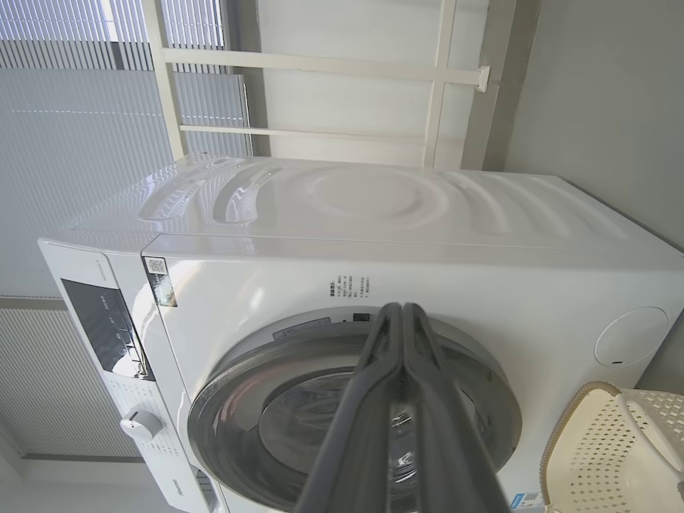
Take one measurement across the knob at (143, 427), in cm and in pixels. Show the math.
Actual size ≈ 4.8 cm
Edges: (128, 412), (153, 437)
Size in pixels = √((153 - 128)² + (437 - 412)²) = 35 px
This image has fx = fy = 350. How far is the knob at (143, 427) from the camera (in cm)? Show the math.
Depth = focal length · actual size / size in pixels = 350 · 4.8 / 35 = 48.0 cm
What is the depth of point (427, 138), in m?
1.118
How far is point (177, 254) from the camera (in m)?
0.356
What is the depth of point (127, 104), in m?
1.033
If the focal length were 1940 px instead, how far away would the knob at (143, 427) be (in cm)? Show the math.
Depth = focal length · actual size / size in pixels = 1940 · 4.8 / 35 = 266.1 cm
